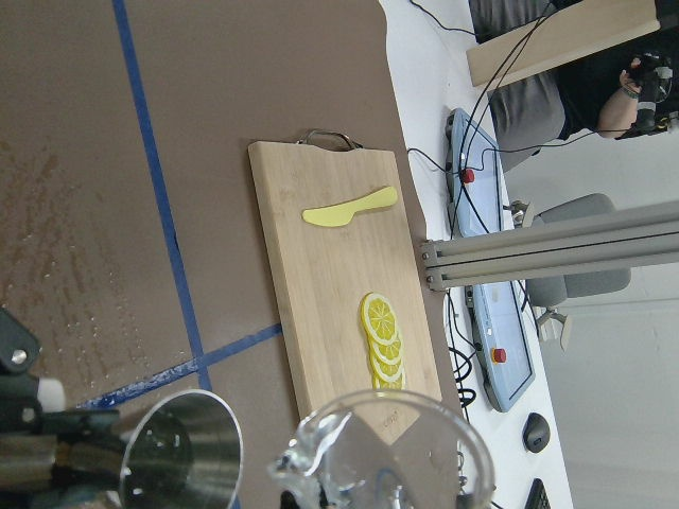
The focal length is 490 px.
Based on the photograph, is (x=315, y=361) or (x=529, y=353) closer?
(x=315, y=361)

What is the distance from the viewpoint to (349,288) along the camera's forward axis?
517 mm

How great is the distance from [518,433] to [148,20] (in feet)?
3.56

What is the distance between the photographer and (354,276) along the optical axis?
1.728 feet

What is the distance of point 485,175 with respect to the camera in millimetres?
1104

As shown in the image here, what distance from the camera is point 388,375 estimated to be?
1.753 feet

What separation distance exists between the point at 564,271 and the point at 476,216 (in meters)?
0.48

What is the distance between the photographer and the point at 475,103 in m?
1.21

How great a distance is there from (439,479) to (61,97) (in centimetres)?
33.0

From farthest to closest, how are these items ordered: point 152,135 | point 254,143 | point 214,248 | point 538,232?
point 538,232, point 254,143, point 214,248, point 152,135

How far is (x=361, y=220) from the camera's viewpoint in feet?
1.80

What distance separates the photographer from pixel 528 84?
1.40 metres

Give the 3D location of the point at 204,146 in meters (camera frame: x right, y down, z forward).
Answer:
(-0.116, -0.090, 0.418)

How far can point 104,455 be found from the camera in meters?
0.16

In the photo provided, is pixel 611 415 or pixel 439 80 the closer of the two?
pixel 439 80

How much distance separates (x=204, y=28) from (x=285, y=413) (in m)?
0.35

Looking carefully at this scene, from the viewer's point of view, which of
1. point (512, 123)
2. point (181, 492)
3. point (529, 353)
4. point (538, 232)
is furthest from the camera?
point (512, 123)

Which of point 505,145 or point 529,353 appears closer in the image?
point 529,353

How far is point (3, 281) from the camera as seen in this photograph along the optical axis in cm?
28.8

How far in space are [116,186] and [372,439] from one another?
284mm

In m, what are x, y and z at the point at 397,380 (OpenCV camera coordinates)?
(0.064, 0.143, 0.553)

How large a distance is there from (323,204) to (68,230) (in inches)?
9.62

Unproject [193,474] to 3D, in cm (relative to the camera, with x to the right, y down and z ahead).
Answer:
(-5.4, 8.2, 18.1)
